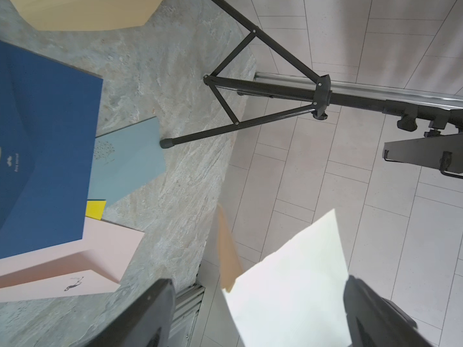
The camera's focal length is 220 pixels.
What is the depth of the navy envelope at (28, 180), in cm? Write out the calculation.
Real size ≈ 22.1 cm
Opposite edges: (21, 253), (42, 57)
Size in the image = sqrt((42 - 21)^2 + (253 - 57)^2) = 197 px
Distance from the camera = focal length * real size / size in the image = 220 * 22.1 / 197 = 24.7 cm
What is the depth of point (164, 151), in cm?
44.2
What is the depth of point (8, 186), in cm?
22.3
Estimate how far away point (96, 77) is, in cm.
29.7
